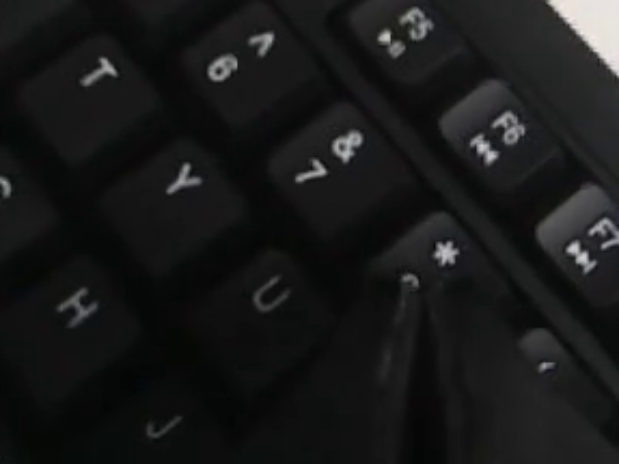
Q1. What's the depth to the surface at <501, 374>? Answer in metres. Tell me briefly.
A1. Close to 0.092 m.

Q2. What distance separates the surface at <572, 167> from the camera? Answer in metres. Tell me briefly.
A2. The camera is 0.137 m from the surface at <572, 167>.

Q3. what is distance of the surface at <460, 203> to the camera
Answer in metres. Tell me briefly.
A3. Approximately 0.137 m.

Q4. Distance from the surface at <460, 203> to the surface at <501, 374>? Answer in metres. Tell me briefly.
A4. It's about 0.048 m.

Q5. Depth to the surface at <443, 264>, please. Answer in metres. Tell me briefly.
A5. Estimated at 0.134 m.

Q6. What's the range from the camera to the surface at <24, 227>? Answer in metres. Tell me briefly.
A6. Roughly 0.140 m from the viewpoint.

